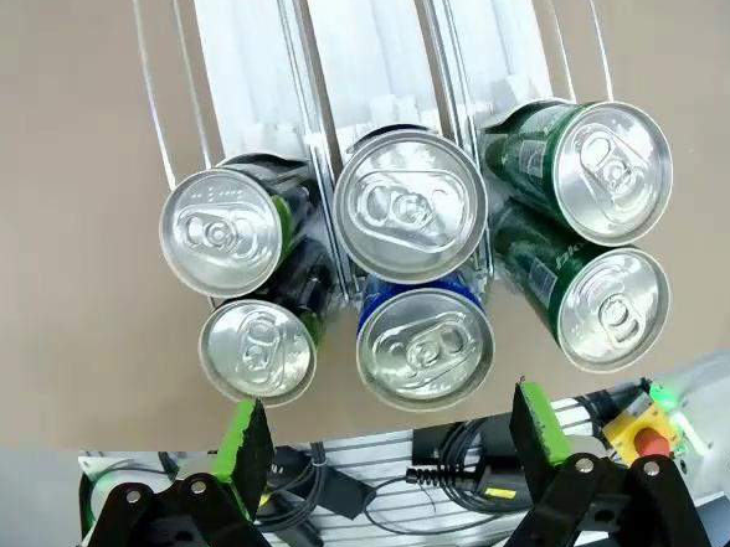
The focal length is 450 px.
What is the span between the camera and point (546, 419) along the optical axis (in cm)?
11.3

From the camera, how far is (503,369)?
0.323 meters

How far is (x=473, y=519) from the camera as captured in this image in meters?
0.559

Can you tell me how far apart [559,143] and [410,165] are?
2.05 inches

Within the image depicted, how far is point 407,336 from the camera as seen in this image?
16.2 cm

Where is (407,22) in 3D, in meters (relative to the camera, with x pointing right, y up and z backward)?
(0.027, 0.155, -0.247)

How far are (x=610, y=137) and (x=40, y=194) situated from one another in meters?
0.383

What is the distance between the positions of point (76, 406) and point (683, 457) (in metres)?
0.731

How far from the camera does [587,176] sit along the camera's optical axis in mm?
140

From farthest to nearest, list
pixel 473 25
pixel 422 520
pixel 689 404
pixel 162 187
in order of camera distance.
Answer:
pixel 422 520 > pixel 689 404 > pixel 162 187 > pixel 473 25

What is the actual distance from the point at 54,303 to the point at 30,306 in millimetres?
34

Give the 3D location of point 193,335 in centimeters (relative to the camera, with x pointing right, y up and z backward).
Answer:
(-13.1, -4.7, -32.5)

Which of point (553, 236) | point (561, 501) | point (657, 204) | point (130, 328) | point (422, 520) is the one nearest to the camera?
point (561, 501)

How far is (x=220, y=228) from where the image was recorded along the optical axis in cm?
16.8

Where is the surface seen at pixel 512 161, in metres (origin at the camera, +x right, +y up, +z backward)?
(0.066, 0.050, -0.191)

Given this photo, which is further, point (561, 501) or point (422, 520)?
point (422, 520)

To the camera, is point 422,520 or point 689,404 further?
point 422,520

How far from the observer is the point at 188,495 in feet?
0.301

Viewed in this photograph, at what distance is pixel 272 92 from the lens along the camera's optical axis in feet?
0.861

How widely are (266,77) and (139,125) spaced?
10.0 cm

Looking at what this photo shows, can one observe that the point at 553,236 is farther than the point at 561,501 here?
Yes

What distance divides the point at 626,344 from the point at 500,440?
0.387 m

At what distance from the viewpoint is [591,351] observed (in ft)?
0.526
